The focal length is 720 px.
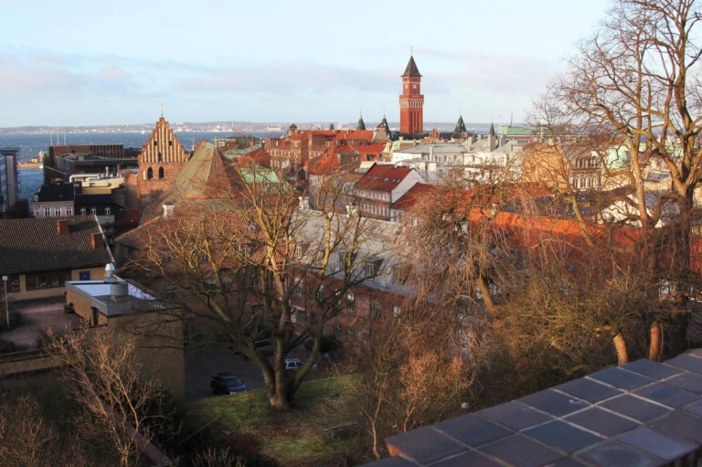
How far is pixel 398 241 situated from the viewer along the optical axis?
63.5ft

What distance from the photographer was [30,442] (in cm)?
1221

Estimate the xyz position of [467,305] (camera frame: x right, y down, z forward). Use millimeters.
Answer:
(3022, 1873, 18609)

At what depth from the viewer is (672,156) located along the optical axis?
1841 cm

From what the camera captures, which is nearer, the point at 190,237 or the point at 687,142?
the point at 687,142

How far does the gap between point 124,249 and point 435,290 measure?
30.3 m

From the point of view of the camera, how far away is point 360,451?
16.0 meters

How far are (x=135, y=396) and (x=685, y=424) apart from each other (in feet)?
48.2

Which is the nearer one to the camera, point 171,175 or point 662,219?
point 662,219

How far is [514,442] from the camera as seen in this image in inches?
161

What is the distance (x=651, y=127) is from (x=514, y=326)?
635 centimetres

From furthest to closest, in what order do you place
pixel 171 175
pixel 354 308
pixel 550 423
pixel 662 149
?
1. pixel 171 175
2. pixel 354 308
3. pixel 662 149
4. pixel 550 423

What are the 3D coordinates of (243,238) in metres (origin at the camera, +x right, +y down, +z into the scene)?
(-3.83, 0.20, 25.59)

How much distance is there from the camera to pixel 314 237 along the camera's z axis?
3881cm

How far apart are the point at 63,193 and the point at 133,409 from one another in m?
62.3

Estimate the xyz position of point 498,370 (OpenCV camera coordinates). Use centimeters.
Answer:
(317, 294, 1539)

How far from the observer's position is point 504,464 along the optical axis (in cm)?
383

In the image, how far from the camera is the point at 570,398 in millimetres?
4750

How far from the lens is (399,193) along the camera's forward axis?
63.0m

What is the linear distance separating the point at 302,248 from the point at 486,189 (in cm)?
1687

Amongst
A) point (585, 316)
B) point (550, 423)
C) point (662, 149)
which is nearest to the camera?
point (550, 423)

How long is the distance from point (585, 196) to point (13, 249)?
27.0m

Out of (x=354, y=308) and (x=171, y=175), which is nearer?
(x=354, y=308)
